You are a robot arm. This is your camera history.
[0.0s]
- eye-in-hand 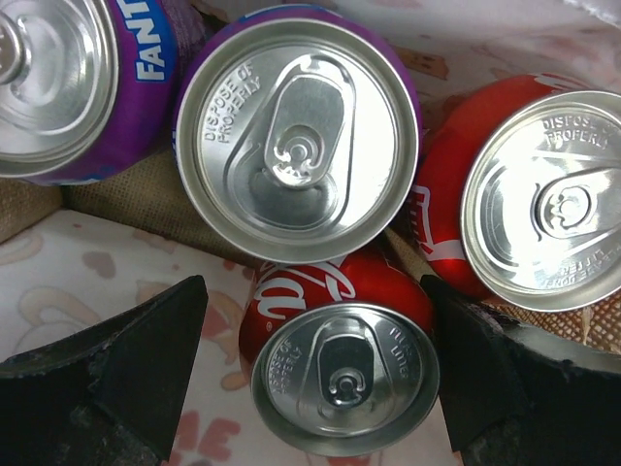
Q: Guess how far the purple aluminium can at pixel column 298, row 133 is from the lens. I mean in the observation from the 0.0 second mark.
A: 83 mm.
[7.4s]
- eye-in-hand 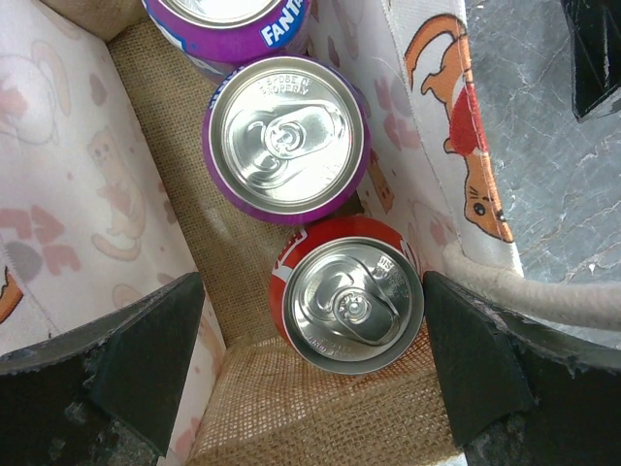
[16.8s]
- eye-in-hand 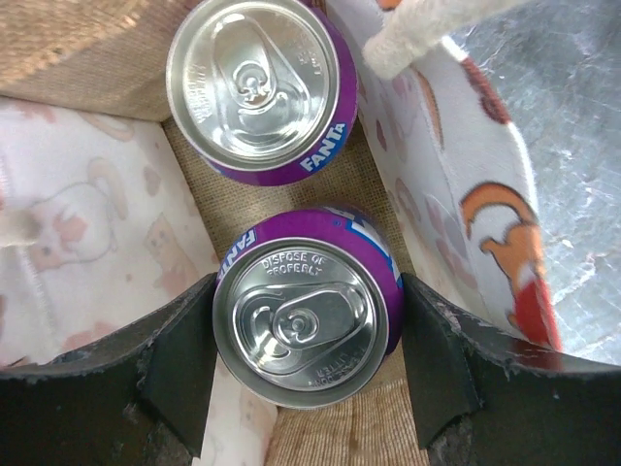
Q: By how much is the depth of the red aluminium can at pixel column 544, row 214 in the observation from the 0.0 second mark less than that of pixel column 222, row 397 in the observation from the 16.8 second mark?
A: 108 mm.
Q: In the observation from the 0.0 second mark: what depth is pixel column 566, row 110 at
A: 85 mm.
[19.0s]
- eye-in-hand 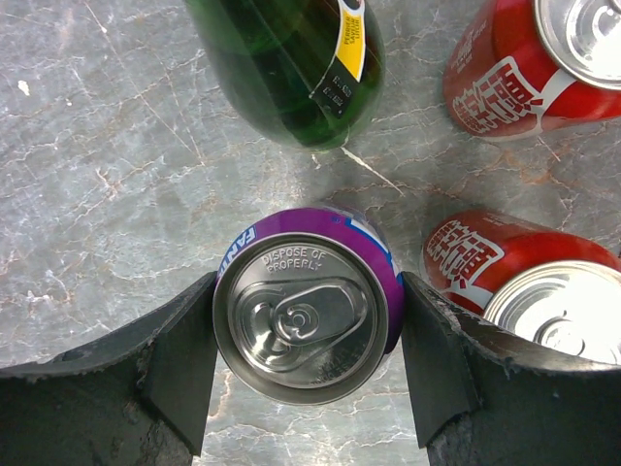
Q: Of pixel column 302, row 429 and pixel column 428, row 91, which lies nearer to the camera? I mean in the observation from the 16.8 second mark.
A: Pixel column 428, row 91.
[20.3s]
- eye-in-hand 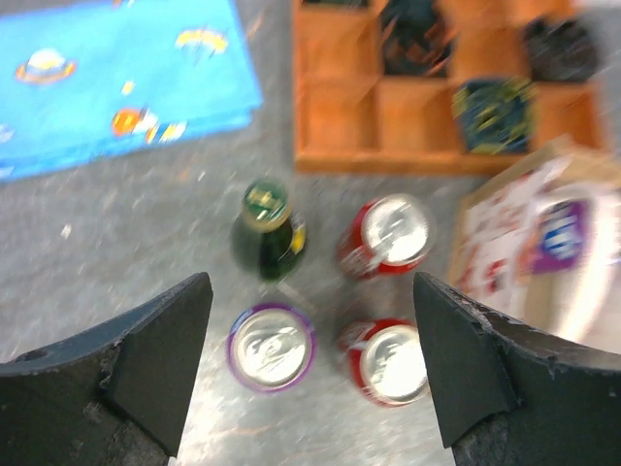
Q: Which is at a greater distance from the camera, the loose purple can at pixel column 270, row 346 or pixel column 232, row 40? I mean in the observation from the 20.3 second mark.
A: Pixel column 232, row 40.
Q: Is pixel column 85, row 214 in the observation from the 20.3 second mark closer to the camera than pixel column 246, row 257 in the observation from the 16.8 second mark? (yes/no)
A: No.
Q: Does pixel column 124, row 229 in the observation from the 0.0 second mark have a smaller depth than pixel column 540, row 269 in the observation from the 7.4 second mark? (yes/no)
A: Yes.
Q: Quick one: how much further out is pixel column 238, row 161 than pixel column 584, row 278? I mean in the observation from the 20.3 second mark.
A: 184 mm.
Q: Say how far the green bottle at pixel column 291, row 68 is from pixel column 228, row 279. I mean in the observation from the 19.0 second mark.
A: 65 mm.
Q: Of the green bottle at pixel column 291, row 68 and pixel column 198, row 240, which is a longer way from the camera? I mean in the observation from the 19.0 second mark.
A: Pixel column 198, row 240.
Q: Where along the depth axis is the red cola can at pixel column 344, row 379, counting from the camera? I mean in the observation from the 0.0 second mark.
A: 100 mm.
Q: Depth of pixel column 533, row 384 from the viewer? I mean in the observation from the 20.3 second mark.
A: 67 mm.
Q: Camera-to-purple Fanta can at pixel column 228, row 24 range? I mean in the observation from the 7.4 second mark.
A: 127 mm.
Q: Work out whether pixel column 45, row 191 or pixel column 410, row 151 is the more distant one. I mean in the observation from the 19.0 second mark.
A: Pixel column 45, row 191.
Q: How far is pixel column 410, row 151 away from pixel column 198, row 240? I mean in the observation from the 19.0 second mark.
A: 147 mm.
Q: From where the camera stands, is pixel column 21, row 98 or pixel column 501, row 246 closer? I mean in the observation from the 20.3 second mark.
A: Pixel column 501, row 246.
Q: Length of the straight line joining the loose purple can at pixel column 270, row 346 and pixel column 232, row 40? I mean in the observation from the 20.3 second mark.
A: 352 mm.
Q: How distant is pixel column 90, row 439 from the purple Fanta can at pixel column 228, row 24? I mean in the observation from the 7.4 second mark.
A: 124 mm.
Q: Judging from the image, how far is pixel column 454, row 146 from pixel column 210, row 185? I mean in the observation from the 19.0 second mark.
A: 152 mm.
